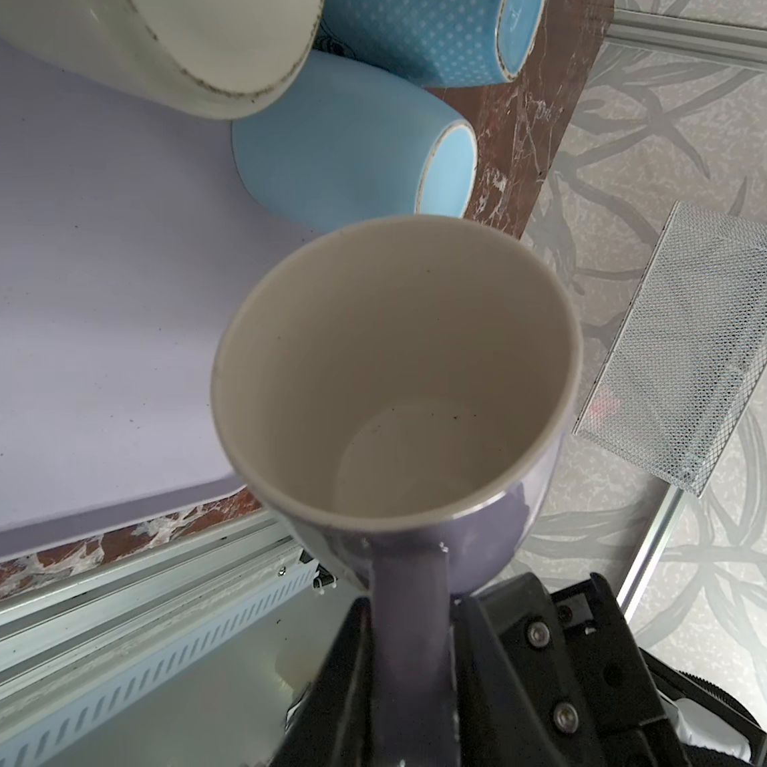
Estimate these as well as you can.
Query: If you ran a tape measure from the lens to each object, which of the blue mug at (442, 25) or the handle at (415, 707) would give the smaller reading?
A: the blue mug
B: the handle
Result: B
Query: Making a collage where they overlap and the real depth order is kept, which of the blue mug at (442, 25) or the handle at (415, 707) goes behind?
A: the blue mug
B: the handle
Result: A
